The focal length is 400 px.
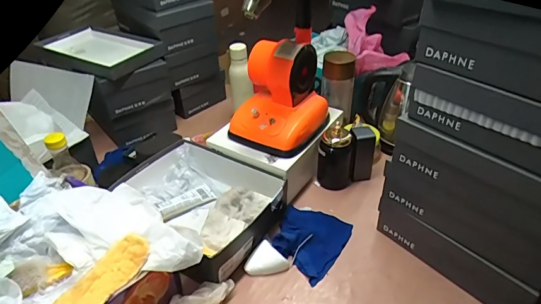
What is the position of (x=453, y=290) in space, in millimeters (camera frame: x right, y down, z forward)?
(334, 252, 720)

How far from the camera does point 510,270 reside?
63.2cm

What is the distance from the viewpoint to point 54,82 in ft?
3.346

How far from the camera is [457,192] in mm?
635

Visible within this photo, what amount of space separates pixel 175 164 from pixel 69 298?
40.6 centimetres

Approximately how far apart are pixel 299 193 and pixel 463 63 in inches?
18.57

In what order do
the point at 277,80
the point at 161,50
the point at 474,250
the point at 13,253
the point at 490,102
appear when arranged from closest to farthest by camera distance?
the point at 490,102, the point at 13,253, the point at 474,250, the point at 277,80, the point at 161,50

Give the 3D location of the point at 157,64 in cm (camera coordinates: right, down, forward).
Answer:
(-28.9, -22.5, 101.0)

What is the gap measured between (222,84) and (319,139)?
0.475 m

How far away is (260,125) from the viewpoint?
34.56 inches

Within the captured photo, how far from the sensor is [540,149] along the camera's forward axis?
522mm

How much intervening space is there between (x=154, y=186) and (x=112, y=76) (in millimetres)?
279

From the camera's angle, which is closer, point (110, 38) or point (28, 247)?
point (28, 247)

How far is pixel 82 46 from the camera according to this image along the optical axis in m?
1.081

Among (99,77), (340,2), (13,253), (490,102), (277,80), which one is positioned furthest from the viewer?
(340,2)

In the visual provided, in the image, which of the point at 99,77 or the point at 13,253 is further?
the point at 99,77

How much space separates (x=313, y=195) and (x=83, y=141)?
56.4 centimetres

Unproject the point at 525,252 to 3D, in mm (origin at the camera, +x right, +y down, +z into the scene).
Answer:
(389, 153, 602)

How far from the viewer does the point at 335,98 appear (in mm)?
1053

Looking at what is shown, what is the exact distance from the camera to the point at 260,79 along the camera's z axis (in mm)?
890

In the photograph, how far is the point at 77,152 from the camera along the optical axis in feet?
3.153

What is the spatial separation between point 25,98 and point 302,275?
81.6 centimetres

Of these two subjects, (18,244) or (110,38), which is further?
(110,38)
